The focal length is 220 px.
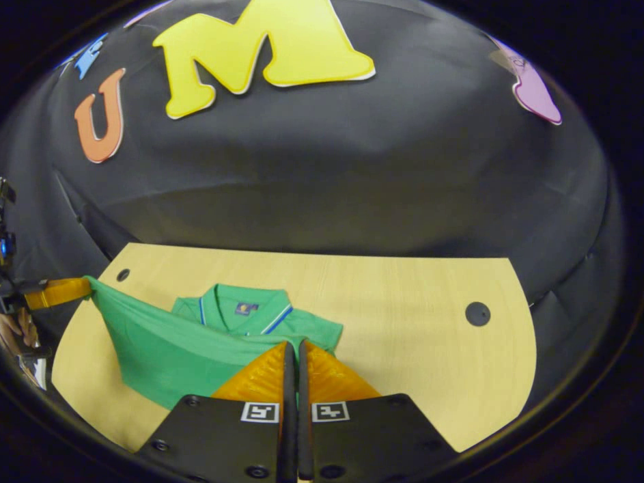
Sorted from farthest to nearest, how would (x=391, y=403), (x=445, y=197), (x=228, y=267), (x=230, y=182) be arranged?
(x=228, y=267) → (x=230, y=182) → (x=445, y=197) → (x=391, y=403)

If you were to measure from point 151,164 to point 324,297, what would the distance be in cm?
46.5

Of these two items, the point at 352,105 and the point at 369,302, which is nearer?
the point at 352,105

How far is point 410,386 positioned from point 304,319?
0.207 metres

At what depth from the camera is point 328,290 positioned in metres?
0.375

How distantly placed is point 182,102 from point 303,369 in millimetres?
430

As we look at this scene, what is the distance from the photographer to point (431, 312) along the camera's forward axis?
0.313 meters

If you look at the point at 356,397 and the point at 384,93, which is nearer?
the point at 356,397

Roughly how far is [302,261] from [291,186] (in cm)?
17.7

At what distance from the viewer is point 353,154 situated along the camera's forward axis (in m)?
0.286

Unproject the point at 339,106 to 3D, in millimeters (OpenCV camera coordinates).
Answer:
(29, -201, 238)

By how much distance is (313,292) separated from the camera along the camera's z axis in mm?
376

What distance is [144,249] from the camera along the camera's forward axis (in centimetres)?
52.6

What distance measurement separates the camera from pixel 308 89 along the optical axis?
22.6 centimetres

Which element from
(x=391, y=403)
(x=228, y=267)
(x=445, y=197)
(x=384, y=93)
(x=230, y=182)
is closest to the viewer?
(x=391, y=403)

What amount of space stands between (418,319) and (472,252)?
21.3cm

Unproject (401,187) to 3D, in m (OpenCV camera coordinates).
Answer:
(0.123, -0.093, 0.312)

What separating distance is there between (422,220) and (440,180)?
90 mm

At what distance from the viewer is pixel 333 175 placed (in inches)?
12.45

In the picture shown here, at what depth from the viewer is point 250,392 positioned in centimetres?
6.9

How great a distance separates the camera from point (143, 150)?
1.000 feet

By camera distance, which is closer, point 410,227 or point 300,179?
point 300,179

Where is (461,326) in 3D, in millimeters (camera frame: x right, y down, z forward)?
(233, 151, 279)
